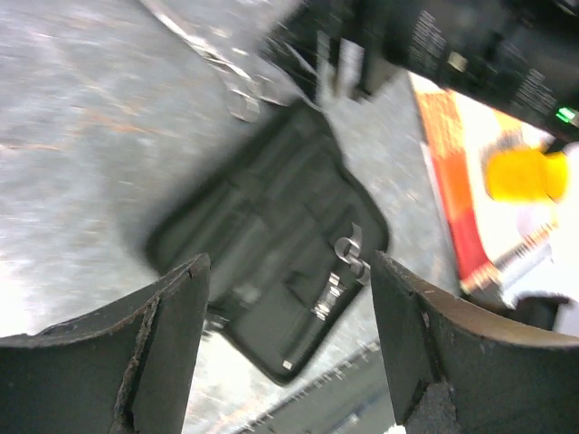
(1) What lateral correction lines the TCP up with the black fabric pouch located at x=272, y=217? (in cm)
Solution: left 1.9 cm
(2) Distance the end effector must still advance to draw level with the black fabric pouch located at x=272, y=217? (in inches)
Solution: around 5.5 in
